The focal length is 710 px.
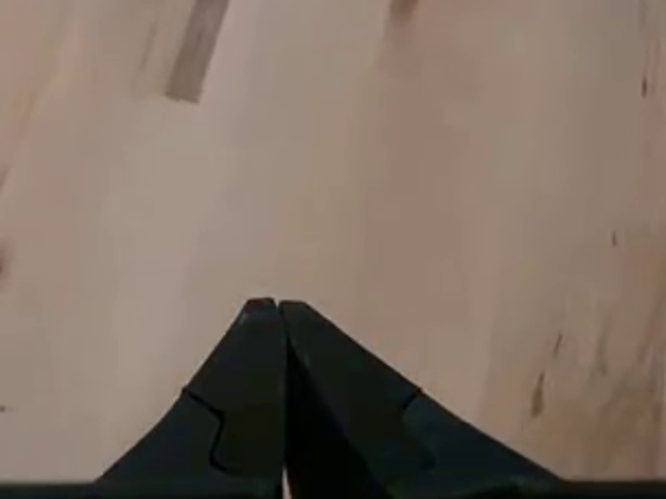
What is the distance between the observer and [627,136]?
0.21 m

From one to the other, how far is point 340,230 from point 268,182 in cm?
2.3

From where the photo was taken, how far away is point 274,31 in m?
0.20

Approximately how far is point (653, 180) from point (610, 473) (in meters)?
0.08

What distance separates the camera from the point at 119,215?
181mm

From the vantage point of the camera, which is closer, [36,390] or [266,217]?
[36,390]

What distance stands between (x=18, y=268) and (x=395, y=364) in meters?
0.10

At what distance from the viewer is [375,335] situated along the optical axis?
0.19 meters

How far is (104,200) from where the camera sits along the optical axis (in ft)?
0.60

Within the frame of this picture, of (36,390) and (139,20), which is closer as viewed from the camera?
(36,390)

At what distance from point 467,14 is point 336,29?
0.132 ft

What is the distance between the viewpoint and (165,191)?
7.31 inches

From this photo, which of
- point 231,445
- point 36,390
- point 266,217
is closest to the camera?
point 231,445

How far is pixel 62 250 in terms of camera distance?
0.18 meters

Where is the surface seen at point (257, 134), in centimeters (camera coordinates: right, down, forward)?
(-2.1, -3.2, 19.5)

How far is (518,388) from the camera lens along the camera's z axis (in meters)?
0.19

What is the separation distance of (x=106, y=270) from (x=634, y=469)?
5.51 inches

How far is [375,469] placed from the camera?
62 mm

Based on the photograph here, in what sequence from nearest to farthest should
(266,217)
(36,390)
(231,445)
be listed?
(231,445)
(36,390)
(266,217)

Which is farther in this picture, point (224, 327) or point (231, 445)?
point (224, 327)

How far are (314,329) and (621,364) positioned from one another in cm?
12.9

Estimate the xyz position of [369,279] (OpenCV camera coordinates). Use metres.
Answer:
(0.008, 0.008, 0.190)

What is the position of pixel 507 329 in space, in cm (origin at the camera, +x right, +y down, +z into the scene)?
(4.3, 2.0, 19.4)
